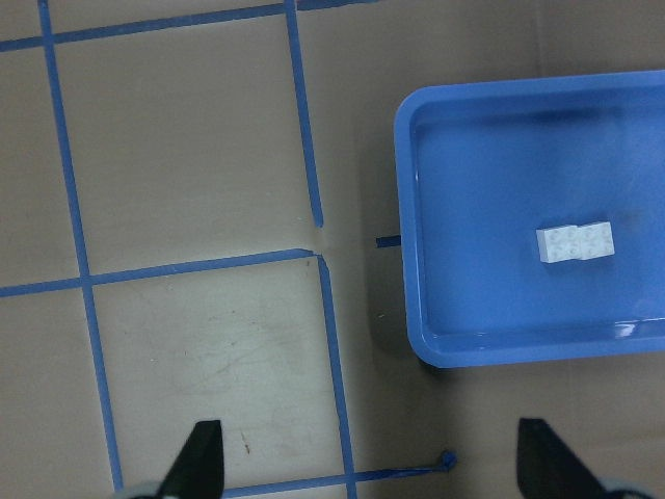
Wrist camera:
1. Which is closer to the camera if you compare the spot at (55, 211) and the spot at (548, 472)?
the spot at (548, 472)
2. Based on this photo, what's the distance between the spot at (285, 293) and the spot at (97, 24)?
about 324 mm
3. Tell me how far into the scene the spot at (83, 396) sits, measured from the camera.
about 495 mm
